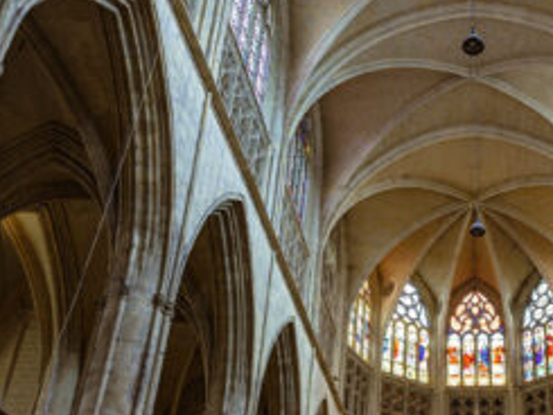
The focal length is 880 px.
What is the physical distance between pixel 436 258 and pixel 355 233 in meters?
3.44

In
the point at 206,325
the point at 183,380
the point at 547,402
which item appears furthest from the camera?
the point at 547,402

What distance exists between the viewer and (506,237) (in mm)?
30238

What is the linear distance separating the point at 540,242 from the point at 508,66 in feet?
27.9

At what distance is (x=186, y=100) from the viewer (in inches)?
580

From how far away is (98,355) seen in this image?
499 inches

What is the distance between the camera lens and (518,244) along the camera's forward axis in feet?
98.9

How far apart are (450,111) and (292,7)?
6.31 metres

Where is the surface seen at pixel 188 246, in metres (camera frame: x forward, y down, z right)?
(14.26, 0.64, -1.28)

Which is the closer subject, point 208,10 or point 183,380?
point 208,10

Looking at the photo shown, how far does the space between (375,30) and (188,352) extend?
369 inches

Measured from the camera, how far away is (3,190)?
54.4 ft

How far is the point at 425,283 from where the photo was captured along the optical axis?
102 ft

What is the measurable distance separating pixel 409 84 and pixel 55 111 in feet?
38.0

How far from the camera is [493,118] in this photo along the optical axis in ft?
84.3

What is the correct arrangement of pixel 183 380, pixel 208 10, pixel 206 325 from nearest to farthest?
pixel 208 10
pixel 206 325
pixel 183 380

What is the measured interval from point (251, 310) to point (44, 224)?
16.6ft

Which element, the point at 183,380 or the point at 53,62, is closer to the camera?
the point at 53,62

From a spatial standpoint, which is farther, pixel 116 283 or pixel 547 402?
pixel 547 402

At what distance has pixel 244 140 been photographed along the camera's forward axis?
18.3m

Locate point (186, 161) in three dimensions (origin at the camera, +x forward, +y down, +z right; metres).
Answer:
(14.46, -0.69, -1.31)

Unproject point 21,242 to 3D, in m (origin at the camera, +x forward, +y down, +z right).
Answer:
(19.97, 0.80, -5.14)

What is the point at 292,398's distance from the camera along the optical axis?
2142 centimetres
